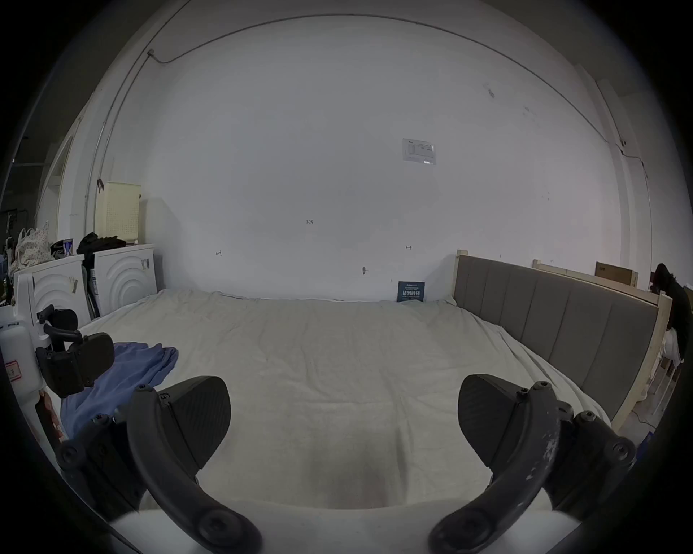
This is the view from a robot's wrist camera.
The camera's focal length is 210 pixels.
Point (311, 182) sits 114cm from the camera.
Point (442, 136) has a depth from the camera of 108cm.
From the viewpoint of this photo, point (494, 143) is 107cm away.
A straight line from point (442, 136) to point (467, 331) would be 124cm long.
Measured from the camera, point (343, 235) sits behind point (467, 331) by 47cm.
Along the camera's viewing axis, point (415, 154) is 111cm out.
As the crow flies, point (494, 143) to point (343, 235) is 138cm.
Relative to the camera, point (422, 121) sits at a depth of 106cm.
